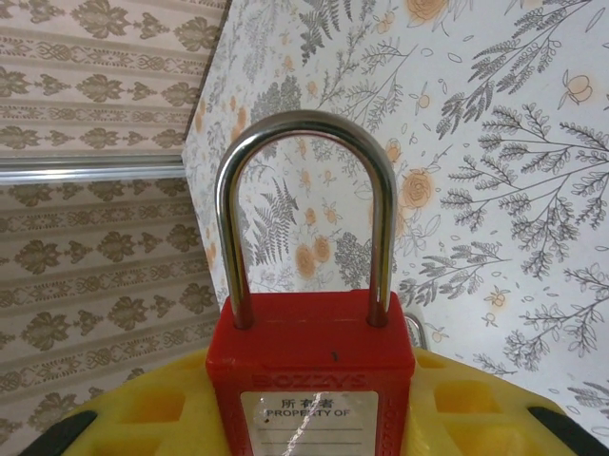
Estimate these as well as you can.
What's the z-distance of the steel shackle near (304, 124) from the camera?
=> 59 mm
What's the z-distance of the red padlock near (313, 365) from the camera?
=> 68 mm
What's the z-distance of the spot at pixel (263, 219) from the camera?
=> 518 mm
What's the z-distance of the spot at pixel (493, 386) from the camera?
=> 72 mm
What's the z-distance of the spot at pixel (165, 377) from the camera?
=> 76 mm
